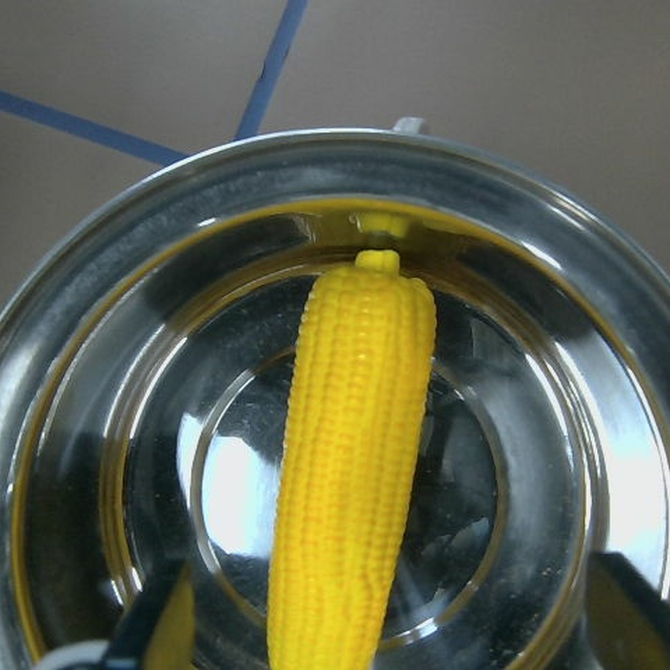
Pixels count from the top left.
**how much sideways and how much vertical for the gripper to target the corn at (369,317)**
left by 1 millimeter, up by 58 millimeters

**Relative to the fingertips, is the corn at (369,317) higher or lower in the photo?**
higher

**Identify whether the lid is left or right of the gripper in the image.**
left

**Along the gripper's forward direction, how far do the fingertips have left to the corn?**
67 millimeters

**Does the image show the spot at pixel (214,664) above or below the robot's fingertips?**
below

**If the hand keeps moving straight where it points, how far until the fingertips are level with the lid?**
87 millimeters

